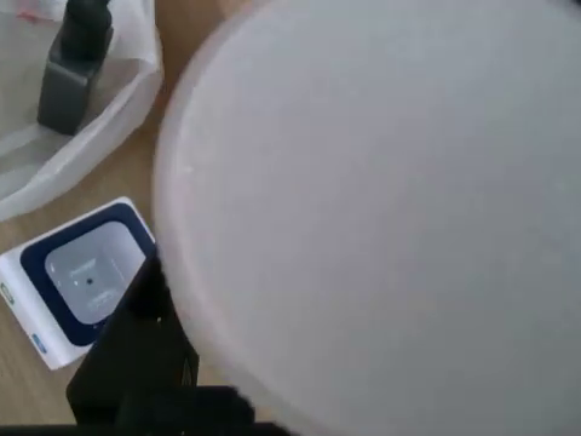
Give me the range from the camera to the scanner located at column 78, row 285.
It's about 27.8cm away.

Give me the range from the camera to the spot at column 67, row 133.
It's about 32.1cm away.

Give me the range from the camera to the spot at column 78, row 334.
It's about 27.5cm away.

